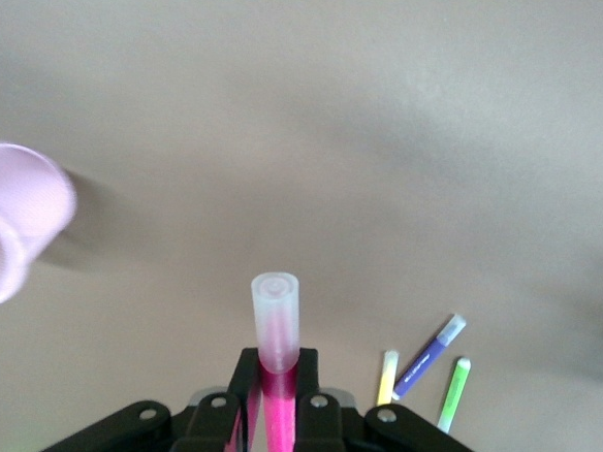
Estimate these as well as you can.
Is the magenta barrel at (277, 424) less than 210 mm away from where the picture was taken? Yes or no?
yes
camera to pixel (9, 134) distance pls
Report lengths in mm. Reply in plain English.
From the viewpoint of this photo, pixel (9, 134) is 306 mm away.
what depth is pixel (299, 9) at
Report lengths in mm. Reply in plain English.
In camera coordinates, pixel (299, 9) has a depth of 294 mm.
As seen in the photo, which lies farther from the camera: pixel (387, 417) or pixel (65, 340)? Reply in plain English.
Checking pixel (387, 417) against pixel (65, 340), the farther from the camera turns out to be pixel (65, 340).
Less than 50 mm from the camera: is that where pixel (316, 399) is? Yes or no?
no
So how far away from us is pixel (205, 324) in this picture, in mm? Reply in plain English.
Seen from the camera, pixel (205, 324) lies at a depth of 409 mm.
